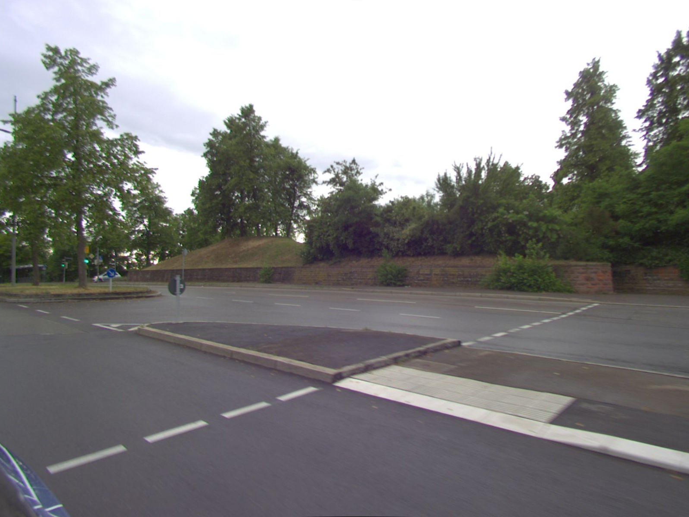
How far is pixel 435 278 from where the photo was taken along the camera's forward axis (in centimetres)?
2338

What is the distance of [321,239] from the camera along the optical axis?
98.9ft

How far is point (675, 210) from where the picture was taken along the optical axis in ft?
61.5

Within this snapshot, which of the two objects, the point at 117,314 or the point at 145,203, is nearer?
the point at 117,314

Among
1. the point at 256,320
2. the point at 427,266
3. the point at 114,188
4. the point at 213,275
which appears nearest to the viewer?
the point at 256,320

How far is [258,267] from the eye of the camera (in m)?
34.2

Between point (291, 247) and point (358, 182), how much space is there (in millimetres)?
10853

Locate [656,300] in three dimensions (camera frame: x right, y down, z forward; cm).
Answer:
(1045, 136, 1406)

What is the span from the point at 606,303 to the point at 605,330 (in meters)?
5.99

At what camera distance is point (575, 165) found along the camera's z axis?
32803 mm

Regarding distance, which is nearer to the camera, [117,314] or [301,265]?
[117,314]

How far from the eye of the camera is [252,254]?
132 ft

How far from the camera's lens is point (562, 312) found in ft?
39.6

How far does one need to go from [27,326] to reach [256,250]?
1215 inches

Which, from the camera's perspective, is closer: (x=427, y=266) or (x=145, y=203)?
(x=427, y=266)

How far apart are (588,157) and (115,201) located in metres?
32.2

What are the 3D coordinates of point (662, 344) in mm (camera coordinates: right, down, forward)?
(5394, 1421, 7103)

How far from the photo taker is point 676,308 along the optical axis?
12.1 metres

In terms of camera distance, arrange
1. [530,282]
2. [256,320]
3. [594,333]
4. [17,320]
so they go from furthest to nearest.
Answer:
[530,282] > [17,320] > [256,320] > [594,333]

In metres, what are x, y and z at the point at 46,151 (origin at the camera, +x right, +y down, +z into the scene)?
(-13.70, -4.80, 20.28)

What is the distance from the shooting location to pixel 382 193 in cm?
3189

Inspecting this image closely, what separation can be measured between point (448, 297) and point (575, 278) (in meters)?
6.31

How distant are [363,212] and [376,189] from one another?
431 cm
